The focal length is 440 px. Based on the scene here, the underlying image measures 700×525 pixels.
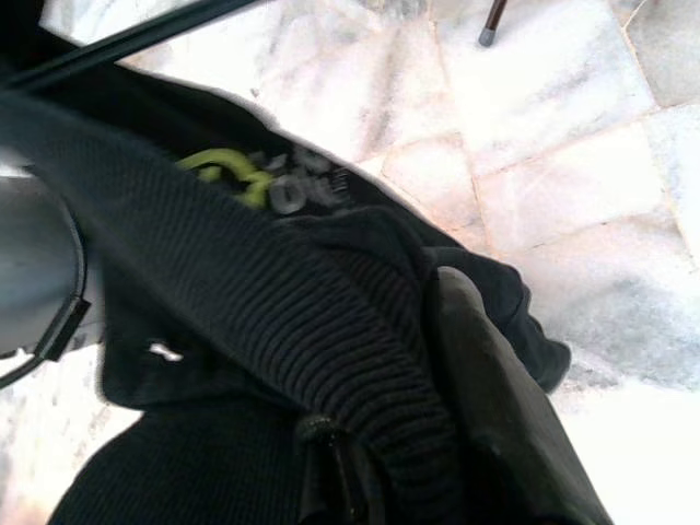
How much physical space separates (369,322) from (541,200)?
2.344 ft

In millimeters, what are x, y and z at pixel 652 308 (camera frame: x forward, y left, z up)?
(594, -417, -68)

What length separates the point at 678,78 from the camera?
0.665 meters

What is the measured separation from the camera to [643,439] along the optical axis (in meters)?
0.555

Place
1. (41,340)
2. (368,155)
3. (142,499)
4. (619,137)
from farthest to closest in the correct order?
1. (368,155)
2. (619,137)
3. (41,340)
4. (142,499)

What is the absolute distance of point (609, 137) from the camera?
2.238 ft

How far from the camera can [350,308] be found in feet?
0.204

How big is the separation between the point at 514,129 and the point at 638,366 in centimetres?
42.0

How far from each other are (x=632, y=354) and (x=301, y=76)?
86.7cm

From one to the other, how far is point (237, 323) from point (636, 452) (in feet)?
2.186

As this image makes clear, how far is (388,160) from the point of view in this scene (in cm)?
84.9

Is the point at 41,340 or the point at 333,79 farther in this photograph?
the point at 333,79

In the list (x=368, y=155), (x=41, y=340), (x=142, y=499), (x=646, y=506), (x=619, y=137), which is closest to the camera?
(x=142, y=499)

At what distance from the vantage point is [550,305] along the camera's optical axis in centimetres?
65.2

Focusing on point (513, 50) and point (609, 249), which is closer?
point (609, 249)

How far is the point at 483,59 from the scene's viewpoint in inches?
32.28

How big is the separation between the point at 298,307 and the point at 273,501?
0.039 meters

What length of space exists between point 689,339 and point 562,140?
1.139 ft

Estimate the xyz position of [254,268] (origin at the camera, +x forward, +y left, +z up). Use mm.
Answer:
(64, 14, -1)

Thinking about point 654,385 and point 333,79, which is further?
point 333,79

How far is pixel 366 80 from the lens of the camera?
0.927 metres

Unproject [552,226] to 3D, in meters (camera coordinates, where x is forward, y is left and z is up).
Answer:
(0.680, -0.319, 0.051)

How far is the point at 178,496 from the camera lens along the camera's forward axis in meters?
0.077
